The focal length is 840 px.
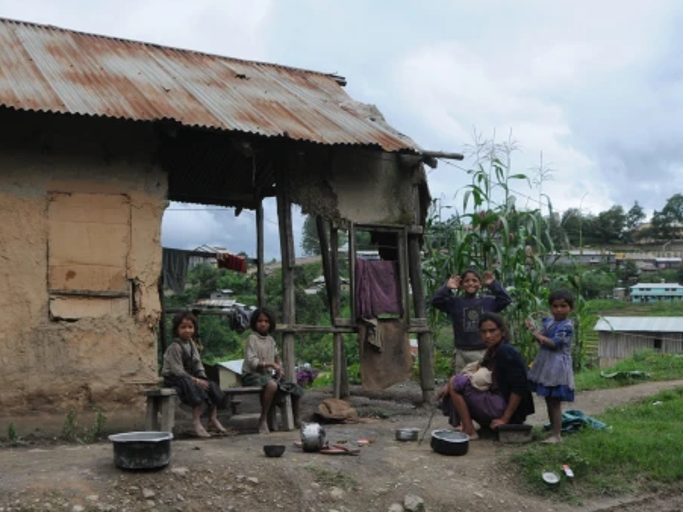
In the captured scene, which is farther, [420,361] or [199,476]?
[420,361]

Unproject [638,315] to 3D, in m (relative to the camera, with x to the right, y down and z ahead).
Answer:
(12.96, 2.60, 37.24)

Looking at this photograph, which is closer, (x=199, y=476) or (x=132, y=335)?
(x=199, y=476)

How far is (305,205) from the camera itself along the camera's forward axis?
357 inches

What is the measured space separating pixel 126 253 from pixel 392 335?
330cm

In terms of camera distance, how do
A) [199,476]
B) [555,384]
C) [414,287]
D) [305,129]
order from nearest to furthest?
1. [199,476]
2. [555,384]
3. [305,129]
4. [414,287]

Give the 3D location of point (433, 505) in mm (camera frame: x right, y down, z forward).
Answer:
(662, 1793, 6109)

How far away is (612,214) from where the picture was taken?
6940 centimetres

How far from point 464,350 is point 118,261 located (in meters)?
3.59

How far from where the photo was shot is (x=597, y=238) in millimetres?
65161

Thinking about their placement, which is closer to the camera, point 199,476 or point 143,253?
point 199,476

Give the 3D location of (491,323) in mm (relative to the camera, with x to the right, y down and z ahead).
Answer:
(1313, 589, 7426)

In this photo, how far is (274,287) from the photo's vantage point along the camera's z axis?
2438 centimetres

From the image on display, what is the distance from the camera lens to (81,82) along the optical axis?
8.05 metres

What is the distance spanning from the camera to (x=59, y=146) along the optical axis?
7.56m

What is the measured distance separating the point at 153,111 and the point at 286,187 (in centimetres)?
188

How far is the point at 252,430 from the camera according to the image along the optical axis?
8.36m

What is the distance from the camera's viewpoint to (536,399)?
10.9 m

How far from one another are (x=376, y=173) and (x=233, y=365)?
5.40 m

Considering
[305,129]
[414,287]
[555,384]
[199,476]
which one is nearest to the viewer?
[199,476]

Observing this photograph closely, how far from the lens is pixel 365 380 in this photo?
941 cm

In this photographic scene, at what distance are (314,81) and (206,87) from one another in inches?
94.4

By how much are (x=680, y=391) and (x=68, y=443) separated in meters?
7.13
